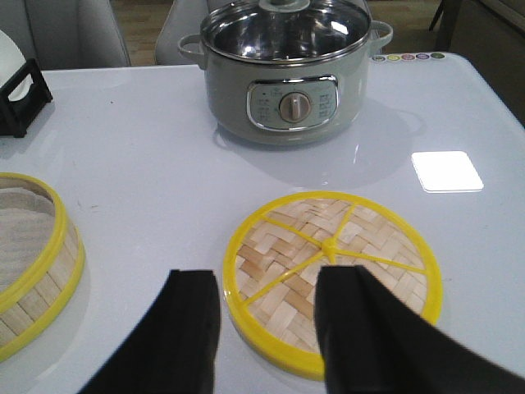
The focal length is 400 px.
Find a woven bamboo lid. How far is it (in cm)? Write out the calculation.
Location: (303, 231)
Edge pixels: (234, 322), (415, 230)
Size in pixels = sqrt((415 - 234)^2 + (322 - 230)^2) = 203 px
Real size: about 22.0 cm
Distance from the camera = focal length * real size / size in pixels = 400 * 22.0 / 203 = 43.3 cm
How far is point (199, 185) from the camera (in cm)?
54.7
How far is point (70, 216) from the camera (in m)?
0.512
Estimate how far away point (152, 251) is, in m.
0.466
